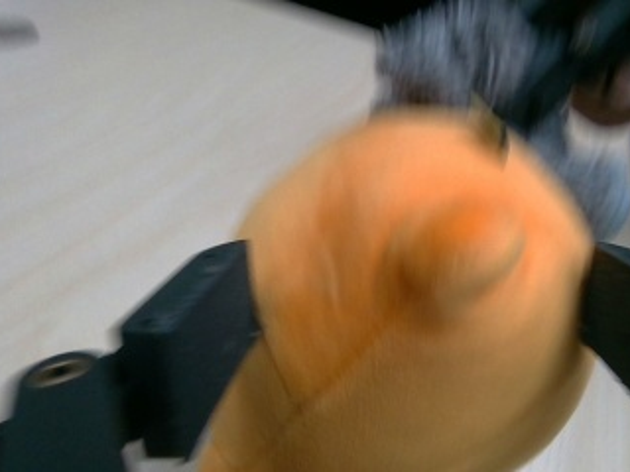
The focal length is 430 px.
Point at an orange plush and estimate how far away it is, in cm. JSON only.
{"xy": [412, 372], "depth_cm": 8.4}
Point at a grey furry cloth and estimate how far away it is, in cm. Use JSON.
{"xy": [457, 52], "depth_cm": 13.5}
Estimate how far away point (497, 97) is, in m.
0.139
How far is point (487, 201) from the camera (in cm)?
8.8
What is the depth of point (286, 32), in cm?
43.9
